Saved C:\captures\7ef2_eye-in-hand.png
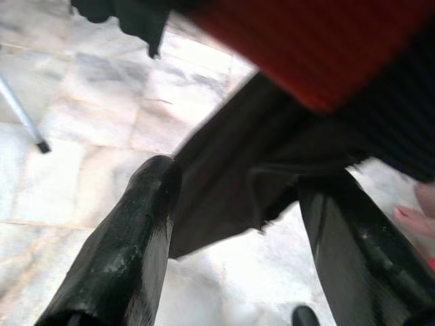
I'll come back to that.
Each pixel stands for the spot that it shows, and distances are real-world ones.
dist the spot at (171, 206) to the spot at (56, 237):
712 mm
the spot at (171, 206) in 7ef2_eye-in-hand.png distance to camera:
78 mm
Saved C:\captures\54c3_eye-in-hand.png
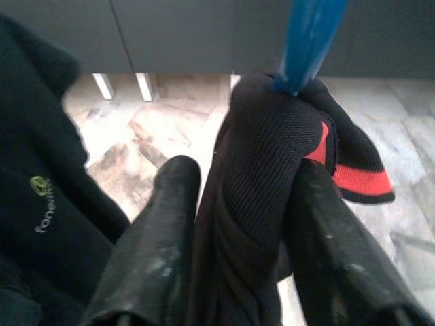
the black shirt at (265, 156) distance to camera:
74 mm
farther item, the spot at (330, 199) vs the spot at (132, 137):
the spot at (132, 137)
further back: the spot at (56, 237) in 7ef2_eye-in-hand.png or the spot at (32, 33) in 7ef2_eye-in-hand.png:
the spot at (32, 33) in 7ef2_eye-in-hand.png
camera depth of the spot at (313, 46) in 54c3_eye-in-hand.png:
67 mm
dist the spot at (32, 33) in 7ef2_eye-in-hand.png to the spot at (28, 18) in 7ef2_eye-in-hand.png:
79 mm
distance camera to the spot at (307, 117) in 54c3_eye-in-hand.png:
79 mm
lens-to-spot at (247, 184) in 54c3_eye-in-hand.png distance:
76 mm
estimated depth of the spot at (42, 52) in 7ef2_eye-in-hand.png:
896 mm
